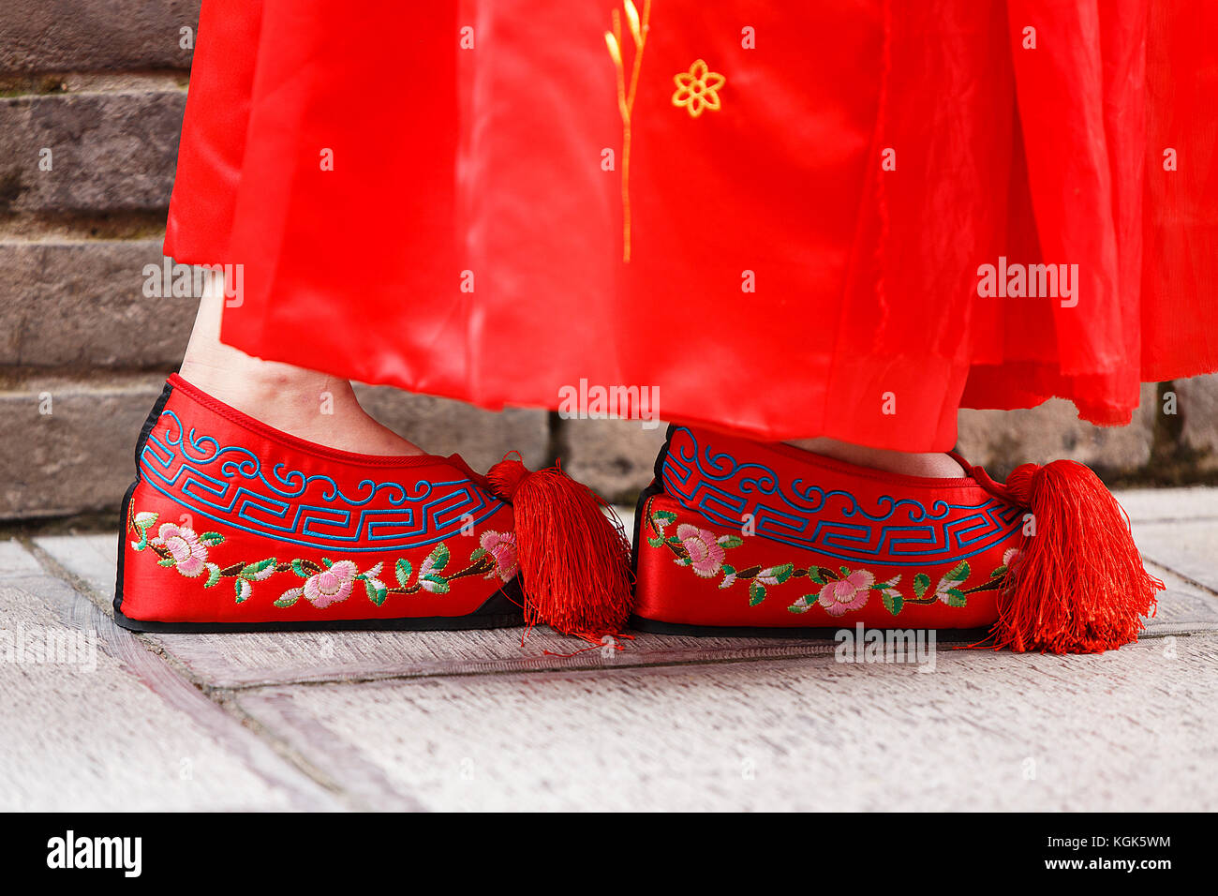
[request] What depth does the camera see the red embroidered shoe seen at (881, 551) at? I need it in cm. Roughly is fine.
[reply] 87 cm.
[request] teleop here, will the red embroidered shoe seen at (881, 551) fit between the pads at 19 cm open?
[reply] Yes.
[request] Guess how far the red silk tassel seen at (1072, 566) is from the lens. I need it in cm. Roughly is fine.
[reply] 85 cm.
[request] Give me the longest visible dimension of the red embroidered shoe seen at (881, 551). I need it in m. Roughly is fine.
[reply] 0.27 m.
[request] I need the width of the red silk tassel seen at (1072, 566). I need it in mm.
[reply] 68 mm.
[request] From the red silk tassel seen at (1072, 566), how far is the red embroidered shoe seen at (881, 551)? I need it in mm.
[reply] 96 mm.
